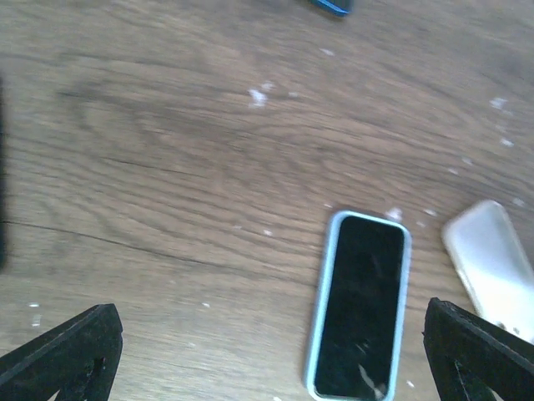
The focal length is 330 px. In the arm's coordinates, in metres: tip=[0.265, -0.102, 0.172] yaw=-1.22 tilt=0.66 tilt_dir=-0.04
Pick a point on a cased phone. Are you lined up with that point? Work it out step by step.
Cased phone: pixel (494, 269)
Where the gripper would land, going straight down: (212, 285)
Error right in the picture: about 0.282 m
Error up in the picture: about 0.005 m
Picture right, in the arm's axes = (cos(yaw), sin(yaw)) = (cos(-1.22), sin(-1.22)) = (0.344, -0.939)
Picture up, in the arm's axes = (-sin(yaw), cos(yaw)) = (0.939, 0.344)
Move = error right * picture right + error up * picture up = 0.282 * (0.344, -0.939) + 0.005 * (0.939, 0.344) = (0.102, -0.263) m
Goal = tip + move = (0.265, -0.102) + (0.102, -0.263) = (0.367, -0.365) m
Distance to move = sqrt(0.102^2 + (-0.263)^2) = 0.282 m
Lined up (within 0.02 m)? 0.282 >= 0.02, so no
